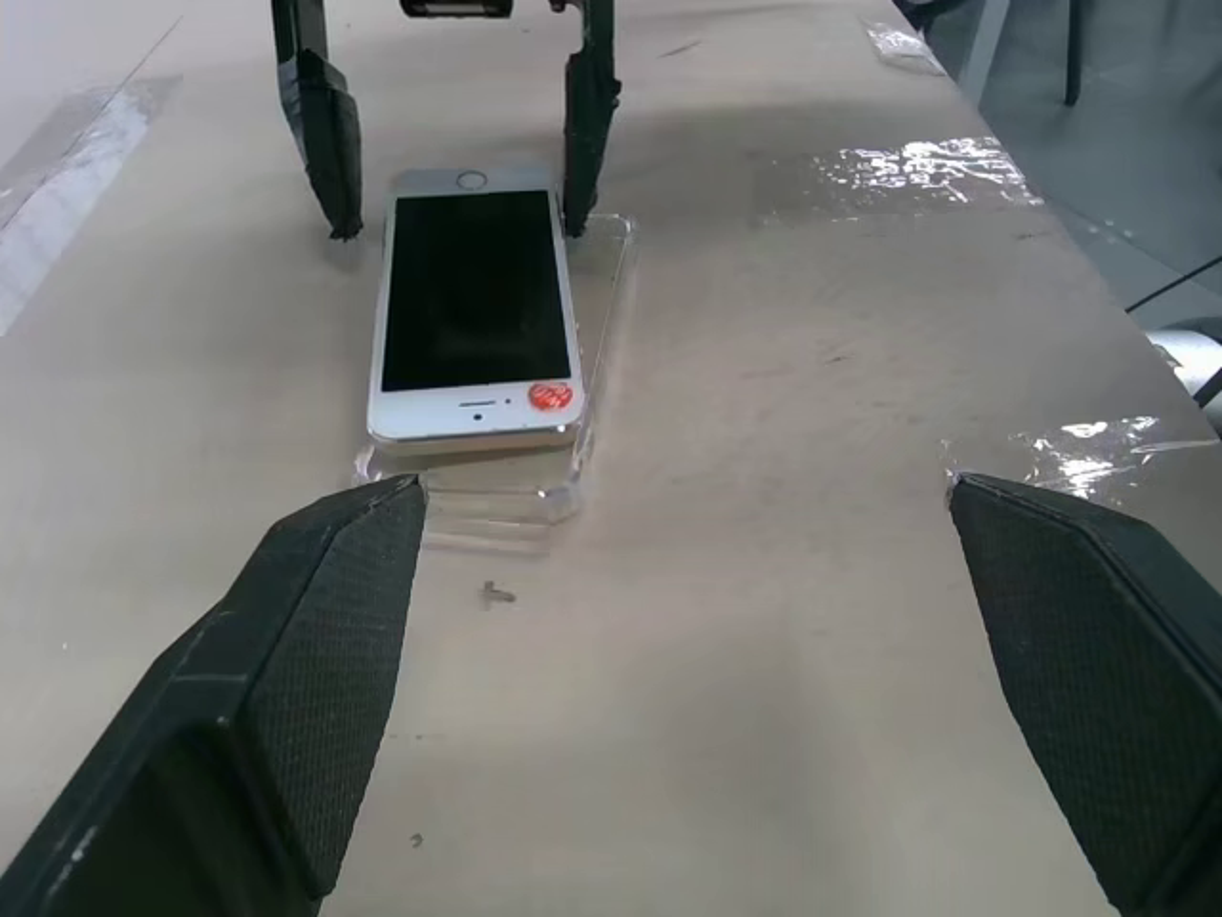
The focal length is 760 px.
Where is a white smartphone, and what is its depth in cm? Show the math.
Location: (478, 367)
Edge pixels: (376, 312), (571, 308)
Span in the image = √((571 - 376)² + (312 - 308)²) = 195 px
Real span ≈ 5.4 cm
Depth = focal length × real span / span in the image = 760 × 5.4 / 195 = 21.0 cm
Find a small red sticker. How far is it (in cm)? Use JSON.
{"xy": [548, 396], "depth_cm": 18.7}
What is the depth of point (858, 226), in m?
0.235
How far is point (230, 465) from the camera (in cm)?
18.7
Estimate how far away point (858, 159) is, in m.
0.259
